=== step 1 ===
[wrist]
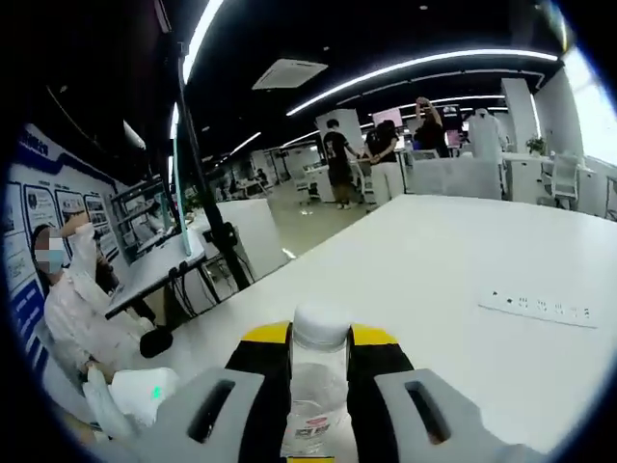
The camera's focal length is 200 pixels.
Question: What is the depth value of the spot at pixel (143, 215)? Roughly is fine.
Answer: 2779 millimeters

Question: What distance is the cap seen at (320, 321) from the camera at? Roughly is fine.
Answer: 107 millimeters

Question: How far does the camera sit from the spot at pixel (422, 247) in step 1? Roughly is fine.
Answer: 443 millimeters

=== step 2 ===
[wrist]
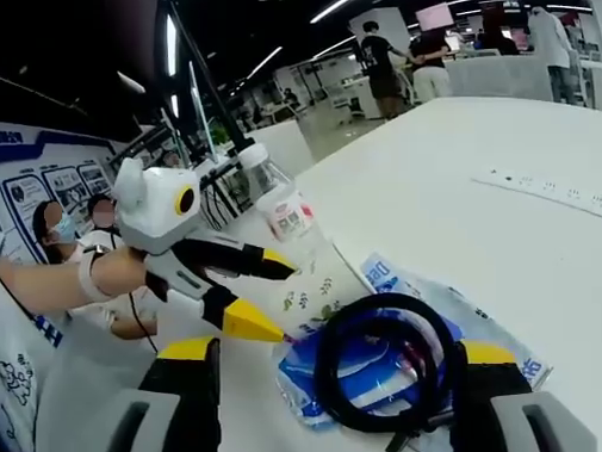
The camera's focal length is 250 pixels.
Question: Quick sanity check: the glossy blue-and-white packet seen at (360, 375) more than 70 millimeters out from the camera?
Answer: yes

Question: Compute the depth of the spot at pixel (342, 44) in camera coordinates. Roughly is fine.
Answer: 4110 millimeters

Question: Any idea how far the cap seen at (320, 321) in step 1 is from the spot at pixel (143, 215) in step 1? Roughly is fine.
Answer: 4266 millimeters

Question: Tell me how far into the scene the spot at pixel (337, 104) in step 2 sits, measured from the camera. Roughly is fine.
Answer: 4309 millimeters

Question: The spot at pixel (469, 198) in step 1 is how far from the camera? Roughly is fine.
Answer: 648 millimeters

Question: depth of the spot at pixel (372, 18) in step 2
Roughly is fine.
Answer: 3531 millimeters

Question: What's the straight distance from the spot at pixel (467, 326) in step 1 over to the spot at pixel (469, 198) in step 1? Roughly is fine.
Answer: 658 millimeters

